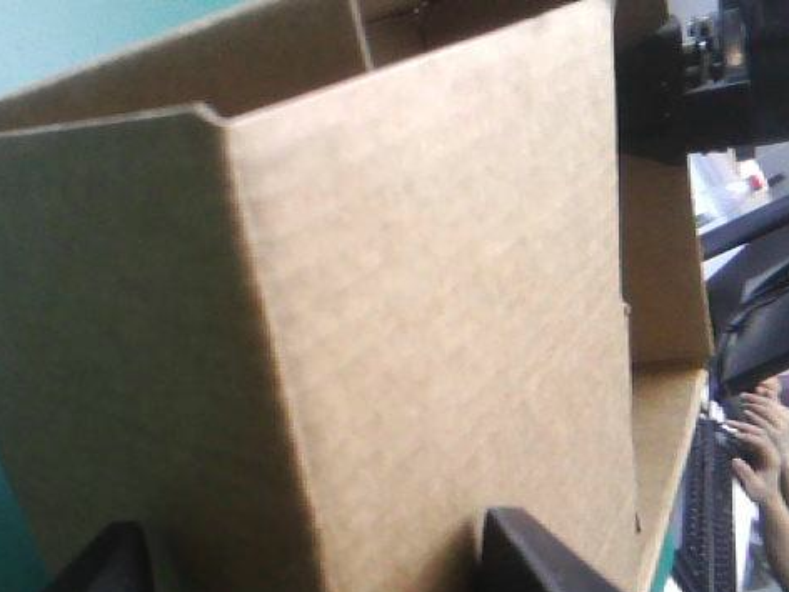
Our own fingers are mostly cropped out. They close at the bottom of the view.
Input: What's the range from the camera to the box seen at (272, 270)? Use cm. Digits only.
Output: 8.2
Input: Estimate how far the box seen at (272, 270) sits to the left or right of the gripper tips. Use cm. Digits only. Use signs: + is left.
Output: 0.5
